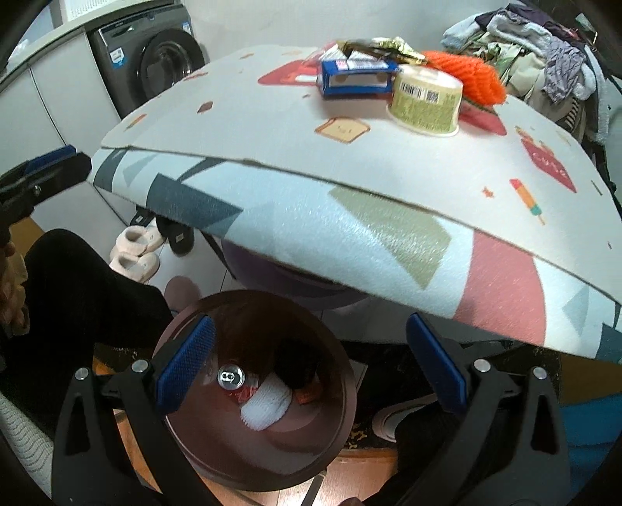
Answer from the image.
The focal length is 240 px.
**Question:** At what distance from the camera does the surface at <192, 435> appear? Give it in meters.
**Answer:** about 0.237 meters

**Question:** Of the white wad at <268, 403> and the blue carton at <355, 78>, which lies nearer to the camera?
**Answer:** the blue carton

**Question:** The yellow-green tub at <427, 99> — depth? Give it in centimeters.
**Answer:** about 17.0 centimeters

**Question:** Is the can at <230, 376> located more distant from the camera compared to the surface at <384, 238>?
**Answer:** yes

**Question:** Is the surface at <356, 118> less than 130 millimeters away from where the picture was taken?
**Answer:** no

